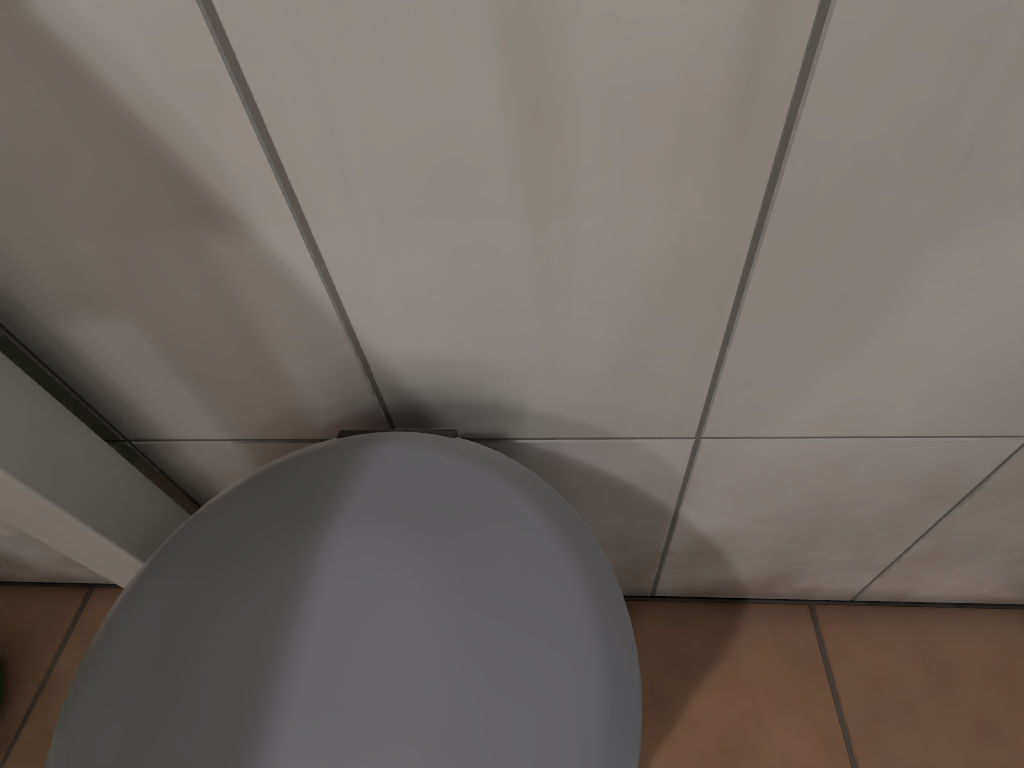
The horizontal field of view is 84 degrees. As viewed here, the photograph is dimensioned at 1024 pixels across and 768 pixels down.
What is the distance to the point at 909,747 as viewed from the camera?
500mm

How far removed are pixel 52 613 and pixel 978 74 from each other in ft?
2.942

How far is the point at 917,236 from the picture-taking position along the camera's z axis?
0.243m

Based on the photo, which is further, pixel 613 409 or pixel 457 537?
pixel 613 409

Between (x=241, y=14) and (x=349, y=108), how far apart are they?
0.042 m

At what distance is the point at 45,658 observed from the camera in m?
0.616

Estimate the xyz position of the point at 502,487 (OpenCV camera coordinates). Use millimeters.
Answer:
(-5, 50, 275)

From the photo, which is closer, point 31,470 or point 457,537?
point 457,537

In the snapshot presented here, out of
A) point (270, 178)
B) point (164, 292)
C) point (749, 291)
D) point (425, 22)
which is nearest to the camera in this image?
point (425, 22)

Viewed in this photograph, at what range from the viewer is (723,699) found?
0.536 metres

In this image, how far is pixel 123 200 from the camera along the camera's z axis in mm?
250

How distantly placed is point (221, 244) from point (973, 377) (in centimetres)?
39.4

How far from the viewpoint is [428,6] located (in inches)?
7.29

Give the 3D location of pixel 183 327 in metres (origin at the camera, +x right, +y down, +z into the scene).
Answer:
(-0.180, -0.031, 0.312)

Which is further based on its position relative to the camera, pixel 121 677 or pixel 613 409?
pixel 613 409

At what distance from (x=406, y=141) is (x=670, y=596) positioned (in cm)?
54.0

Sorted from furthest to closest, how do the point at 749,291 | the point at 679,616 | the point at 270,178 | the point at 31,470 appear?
the point at 679,616
the point at 31,470
the point at 749,291
the point at 270,178

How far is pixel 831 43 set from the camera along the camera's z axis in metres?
0.187

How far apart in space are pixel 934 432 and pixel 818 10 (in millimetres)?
277

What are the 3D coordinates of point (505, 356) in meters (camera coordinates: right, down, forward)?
(-0.004, -0.015, 0.316)

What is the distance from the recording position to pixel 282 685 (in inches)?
8.42

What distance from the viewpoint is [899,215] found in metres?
0.235

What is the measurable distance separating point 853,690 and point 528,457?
0.409m
